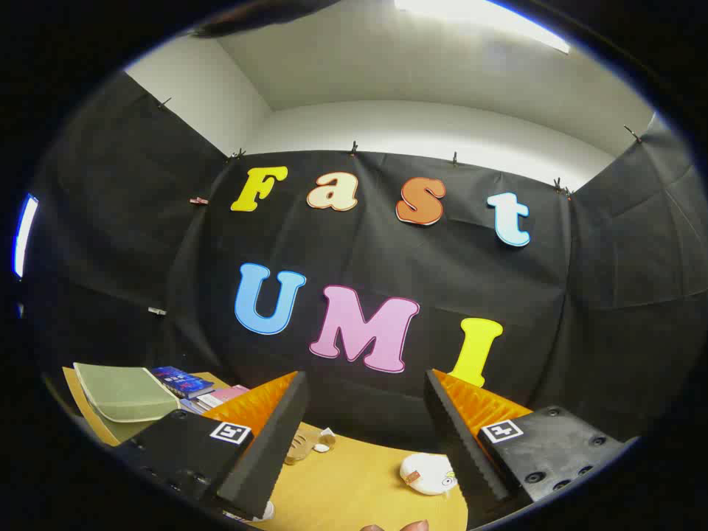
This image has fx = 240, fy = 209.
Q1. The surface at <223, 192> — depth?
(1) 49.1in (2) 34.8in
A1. 1

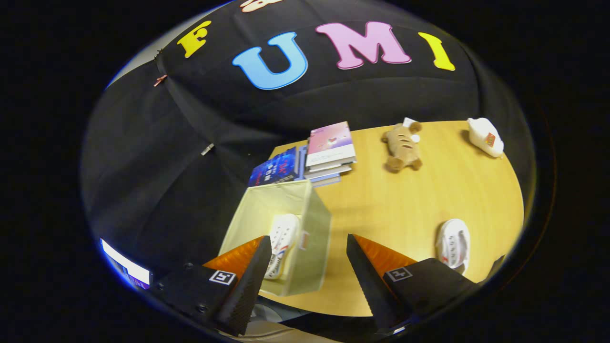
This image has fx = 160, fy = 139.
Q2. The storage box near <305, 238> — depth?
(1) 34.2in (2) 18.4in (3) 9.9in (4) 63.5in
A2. 3

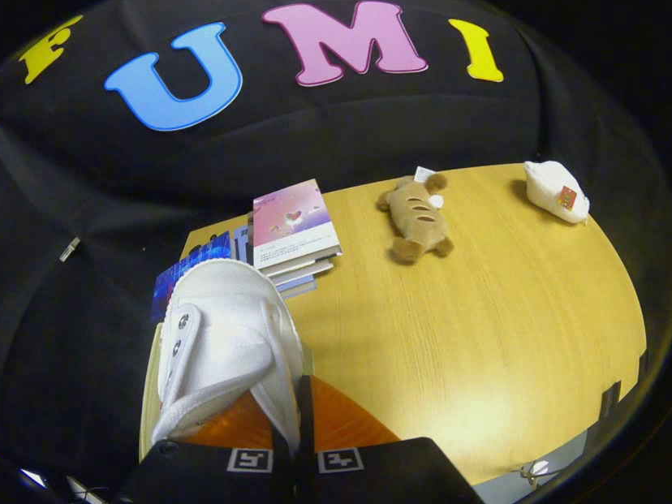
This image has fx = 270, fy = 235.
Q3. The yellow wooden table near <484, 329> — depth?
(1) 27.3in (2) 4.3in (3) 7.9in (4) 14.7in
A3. 4

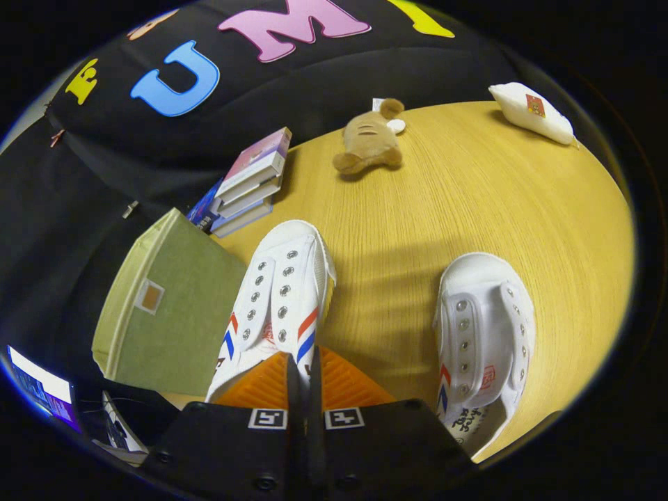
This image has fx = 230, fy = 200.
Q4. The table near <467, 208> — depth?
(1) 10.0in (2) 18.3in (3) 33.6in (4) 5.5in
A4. 1

